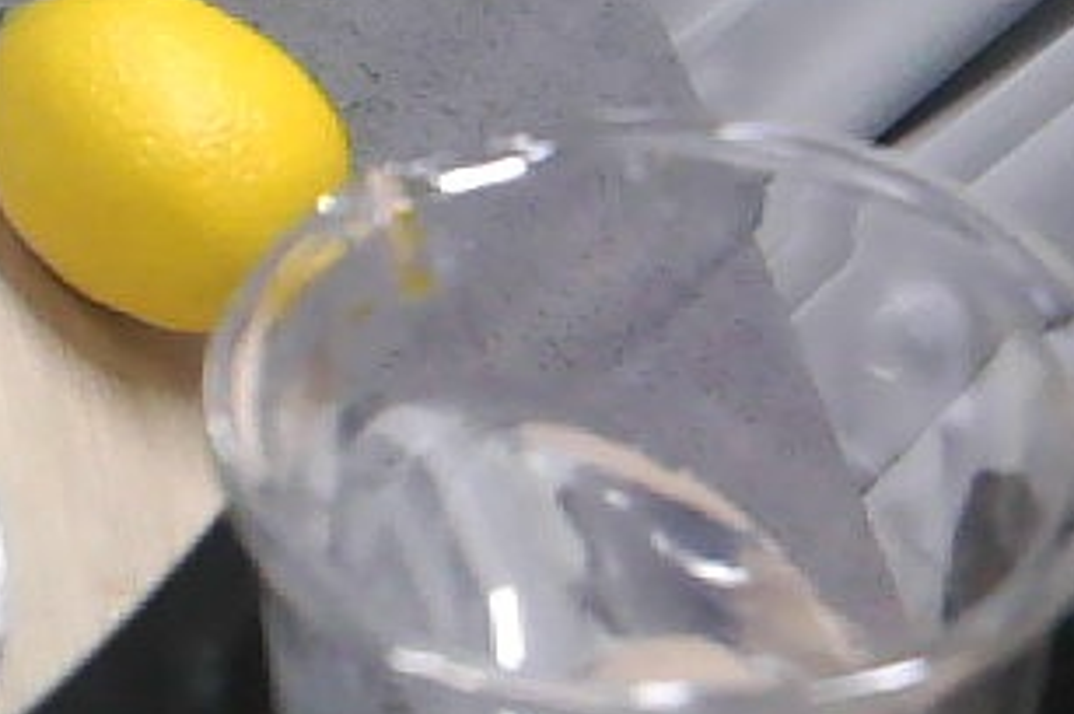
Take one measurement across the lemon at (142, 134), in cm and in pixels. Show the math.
Real size: about 6.2 cm
Endpoints: (38, 253), (241, 22)
Size in pixels = sqrt((241 - 38)^2 + (253 - 22)^2) = 308 px
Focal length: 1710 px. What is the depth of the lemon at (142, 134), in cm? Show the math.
Distance = focal length * real size / size in pixels = 1710 * 6.2 / 308 = 34.4 cm
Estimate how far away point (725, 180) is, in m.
0.098
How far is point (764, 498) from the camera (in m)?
0.115
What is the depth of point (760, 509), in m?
0.115
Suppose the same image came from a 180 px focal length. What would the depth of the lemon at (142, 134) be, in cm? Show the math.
Distance = focal length * real size / size in pixels = 180 * 6.2 / 308 = 3.6 cm
